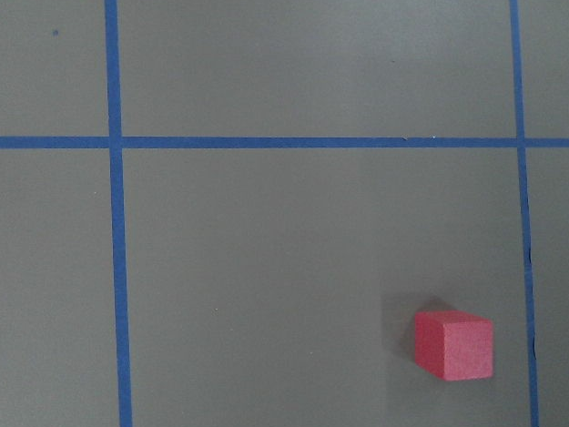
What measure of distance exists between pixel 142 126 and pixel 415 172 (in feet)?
0.85

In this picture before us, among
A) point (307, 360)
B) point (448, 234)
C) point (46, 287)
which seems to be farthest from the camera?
point (448, 234)

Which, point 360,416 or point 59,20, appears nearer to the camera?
point 59,20

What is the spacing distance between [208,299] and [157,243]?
66 millimetres

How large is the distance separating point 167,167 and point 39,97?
11.6 cm

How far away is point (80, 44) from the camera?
35.4 centimetres

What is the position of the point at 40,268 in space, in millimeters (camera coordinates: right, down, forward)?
(-199, 45, 343)

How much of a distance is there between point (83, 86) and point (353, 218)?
0.26m

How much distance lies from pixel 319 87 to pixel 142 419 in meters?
0.33

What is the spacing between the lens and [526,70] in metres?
0.45

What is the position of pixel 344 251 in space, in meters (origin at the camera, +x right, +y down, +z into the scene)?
(0.057, 0.036, 0.399)

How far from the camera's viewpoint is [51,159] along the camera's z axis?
1.138 feet

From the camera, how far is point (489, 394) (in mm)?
429

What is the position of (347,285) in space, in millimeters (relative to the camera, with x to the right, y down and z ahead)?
(59, 68, 399)

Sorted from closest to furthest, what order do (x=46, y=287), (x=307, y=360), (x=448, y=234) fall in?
(x=46, y=287)
(x=307, y=360)
(x=448, y=234)

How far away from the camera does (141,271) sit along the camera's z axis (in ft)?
1.18

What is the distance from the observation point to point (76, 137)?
1.153 ft

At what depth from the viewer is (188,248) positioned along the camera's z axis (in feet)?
1.21

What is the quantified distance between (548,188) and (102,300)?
456 millimetres

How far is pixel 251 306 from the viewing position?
14.94 inches

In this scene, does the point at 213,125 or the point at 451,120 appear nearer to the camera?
the point at 213,125

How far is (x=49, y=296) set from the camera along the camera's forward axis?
1.130 ft

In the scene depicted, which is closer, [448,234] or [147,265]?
[147,265]
